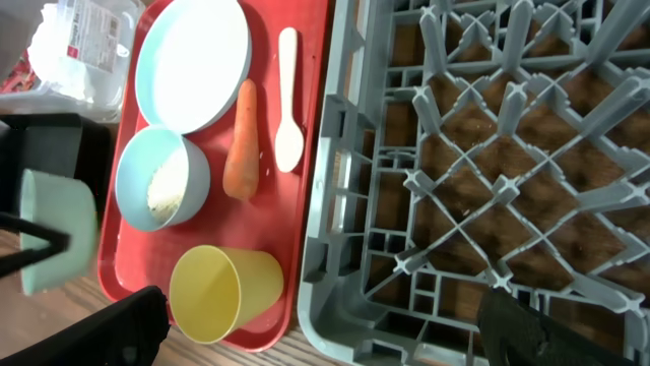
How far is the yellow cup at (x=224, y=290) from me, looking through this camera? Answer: about 0.308 meters
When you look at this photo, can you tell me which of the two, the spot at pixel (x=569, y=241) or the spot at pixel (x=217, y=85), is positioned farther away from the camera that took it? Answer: the spot at pixel (x=217, y=85)
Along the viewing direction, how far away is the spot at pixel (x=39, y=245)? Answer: about 0.262 meters
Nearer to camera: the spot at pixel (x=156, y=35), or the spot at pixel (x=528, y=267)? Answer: the spot at pixel (x=528, y=267)
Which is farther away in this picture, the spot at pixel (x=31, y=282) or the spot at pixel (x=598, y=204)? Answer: the spot at pixel (x=31, y=282)
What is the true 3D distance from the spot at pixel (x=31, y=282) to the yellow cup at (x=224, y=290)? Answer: about 0.150 meters
